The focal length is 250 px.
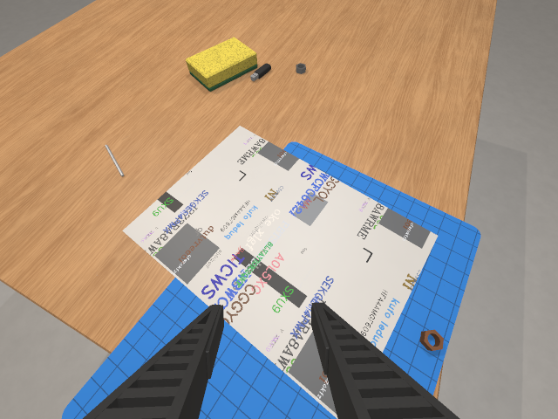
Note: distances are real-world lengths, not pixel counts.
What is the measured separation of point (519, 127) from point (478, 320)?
126.8 centimetres

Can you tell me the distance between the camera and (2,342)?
101.1 cm

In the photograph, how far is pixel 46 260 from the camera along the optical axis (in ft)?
0.913

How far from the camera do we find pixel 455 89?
1.334 feet

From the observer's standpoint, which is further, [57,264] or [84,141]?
[84,141]

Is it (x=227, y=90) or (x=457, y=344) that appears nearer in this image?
(x=227, y=90)

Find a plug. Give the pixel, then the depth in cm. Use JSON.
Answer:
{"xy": [261, 72], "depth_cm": 41.9}

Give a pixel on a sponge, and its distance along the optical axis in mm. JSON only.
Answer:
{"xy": [221, 64], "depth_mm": 403}

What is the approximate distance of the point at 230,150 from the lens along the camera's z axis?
0.350 m

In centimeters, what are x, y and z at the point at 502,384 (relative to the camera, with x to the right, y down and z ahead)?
(82.1, 64.2, 92.4)

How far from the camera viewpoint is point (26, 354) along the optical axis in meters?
0.989

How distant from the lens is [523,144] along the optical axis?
4.827 feet

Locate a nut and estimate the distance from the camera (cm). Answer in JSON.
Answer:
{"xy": [436, 337], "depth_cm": 23.3}

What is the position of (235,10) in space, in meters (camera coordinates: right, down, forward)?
(-0.092, -0.423, 0.537)

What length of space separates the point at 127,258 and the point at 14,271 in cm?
12.0

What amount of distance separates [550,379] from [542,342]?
0.123m

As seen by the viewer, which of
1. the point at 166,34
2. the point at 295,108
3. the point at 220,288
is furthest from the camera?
the point at 166,34

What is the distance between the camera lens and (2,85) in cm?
42.5

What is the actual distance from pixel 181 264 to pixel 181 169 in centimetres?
13.2

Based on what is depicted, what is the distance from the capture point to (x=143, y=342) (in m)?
0.238
